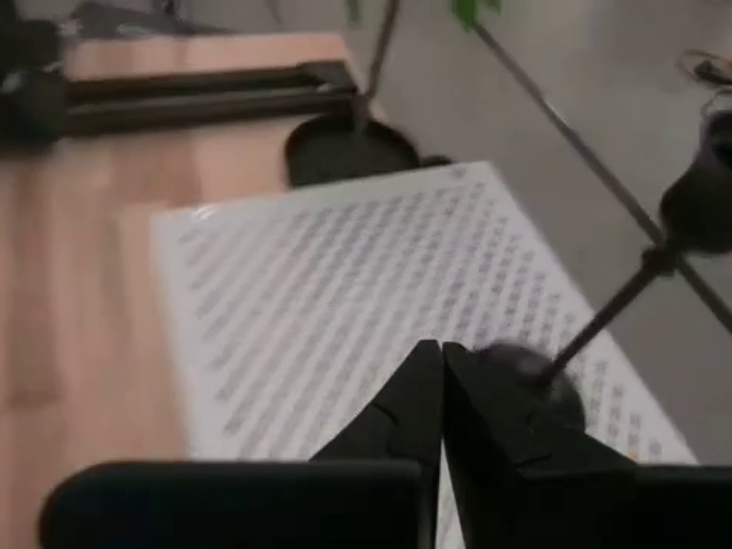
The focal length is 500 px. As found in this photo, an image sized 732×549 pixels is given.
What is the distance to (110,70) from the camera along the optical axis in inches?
23.66

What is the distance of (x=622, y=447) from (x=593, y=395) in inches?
1.11

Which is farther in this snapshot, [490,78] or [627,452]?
[490,78]

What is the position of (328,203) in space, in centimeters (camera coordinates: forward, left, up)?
(31.3, 2.3, 4.4)

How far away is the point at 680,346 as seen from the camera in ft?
5.059

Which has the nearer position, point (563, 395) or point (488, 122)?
point (563, 395)

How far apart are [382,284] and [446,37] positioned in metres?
2.605

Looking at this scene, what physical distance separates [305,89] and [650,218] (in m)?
1.769

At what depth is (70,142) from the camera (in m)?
0.532

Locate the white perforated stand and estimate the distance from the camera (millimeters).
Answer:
(349, 290), 275 millimeters

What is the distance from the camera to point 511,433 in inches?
2.49

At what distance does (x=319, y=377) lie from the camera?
0.243 metres

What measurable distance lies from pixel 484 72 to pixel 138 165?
7.239 ft

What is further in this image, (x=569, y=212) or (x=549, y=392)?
(x=569, y=212)

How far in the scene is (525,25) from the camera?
275.4 cm

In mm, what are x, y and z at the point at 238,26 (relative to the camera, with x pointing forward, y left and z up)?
(2386, 598, 1170)

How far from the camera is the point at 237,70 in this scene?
2.011 ft

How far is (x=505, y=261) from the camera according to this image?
30.2 centimetres
